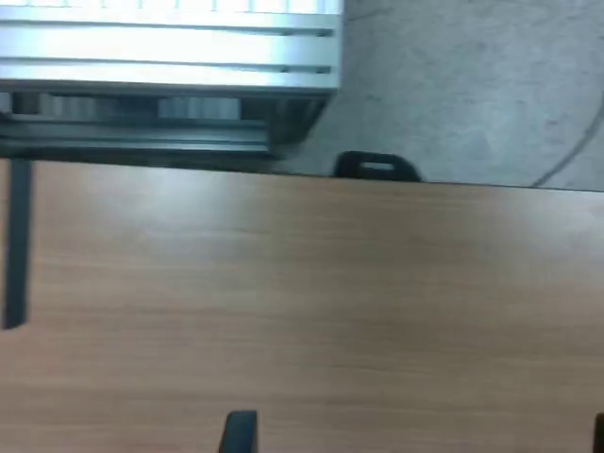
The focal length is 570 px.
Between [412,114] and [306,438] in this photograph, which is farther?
[412,114]

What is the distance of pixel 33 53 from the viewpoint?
1.514 feet

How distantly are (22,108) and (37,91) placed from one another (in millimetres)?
639

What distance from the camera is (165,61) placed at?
46.9 cm

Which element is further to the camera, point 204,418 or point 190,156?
point 190,156

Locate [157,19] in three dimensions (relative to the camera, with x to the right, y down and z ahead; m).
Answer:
(-0.115, -0.167, 0.464)

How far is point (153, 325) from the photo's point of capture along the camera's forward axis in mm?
546

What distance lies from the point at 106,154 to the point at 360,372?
28.74 inches

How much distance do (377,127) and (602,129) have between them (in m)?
0.49

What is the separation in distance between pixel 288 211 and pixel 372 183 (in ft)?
0.28

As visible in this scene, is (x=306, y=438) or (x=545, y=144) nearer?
(x=306, y=438)

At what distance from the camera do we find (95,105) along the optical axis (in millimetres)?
1064

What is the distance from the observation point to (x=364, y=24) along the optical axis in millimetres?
1222

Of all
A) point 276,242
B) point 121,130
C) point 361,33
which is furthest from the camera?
point 361,33

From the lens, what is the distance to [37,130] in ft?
3.49

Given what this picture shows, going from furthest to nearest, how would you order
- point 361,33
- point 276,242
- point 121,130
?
point 361,33
point 121,130
point 276,242

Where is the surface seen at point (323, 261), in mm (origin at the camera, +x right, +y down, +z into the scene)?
(21, 32, 553)

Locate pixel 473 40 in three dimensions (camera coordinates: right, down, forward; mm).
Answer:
(366, -401, 1240)

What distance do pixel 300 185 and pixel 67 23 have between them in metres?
0.24

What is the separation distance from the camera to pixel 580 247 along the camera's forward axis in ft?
1.86

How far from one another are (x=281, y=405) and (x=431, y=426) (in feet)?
0.49

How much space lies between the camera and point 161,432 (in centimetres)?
55.2

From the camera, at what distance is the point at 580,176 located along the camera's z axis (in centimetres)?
127.1
